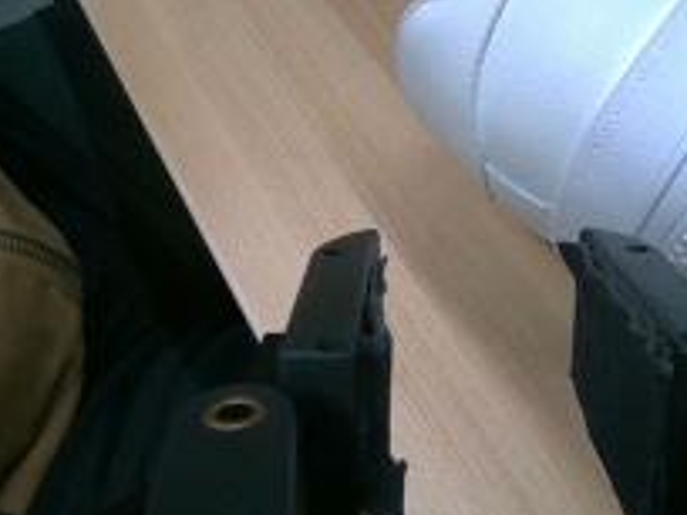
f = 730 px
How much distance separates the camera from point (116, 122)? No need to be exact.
0.40 meters
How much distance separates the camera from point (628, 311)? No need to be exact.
0.08 meters
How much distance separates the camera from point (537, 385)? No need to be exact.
0.20 meters
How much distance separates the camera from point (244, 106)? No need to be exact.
0.27 meters
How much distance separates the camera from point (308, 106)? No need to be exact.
0.26 meters
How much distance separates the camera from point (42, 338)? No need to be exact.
0.32 meters
